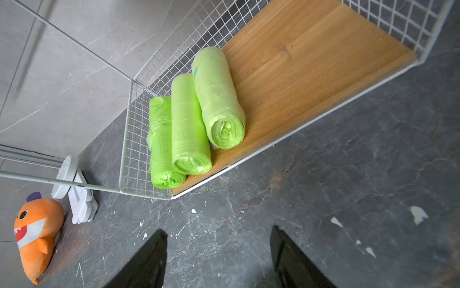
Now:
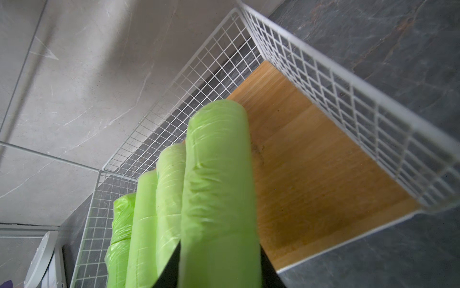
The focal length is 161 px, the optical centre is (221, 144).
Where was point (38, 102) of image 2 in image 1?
[66, 12]
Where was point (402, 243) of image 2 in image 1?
[395, 90]
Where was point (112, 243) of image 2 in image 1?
[152, 129]
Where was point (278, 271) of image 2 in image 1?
[295, 130]
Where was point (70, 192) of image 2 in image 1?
[86, 124]
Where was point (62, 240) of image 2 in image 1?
[82, 165]
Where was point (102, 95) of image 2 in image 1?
[128, 13]
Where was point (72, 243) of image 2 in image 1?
[92, 166]
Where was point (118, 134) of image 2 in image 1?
[139, 61]
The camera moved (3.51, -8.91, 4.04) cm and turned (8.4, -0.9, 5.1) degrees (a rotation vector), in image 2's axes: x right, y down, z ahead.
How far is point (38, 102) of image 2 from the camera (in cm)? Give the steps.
Same point in image 1: (66, 12)
Lens distortion: small, but non-square pixels can throw off triangulation
Depth by eye ≈ 30.8 cm
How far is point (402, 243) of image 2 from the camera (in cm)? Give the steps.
Same point in image 1: (395, 90)
Lens distortion: small, but non-square pixels can throw off triangulation
Depth by eye ≈ 9.5 cm
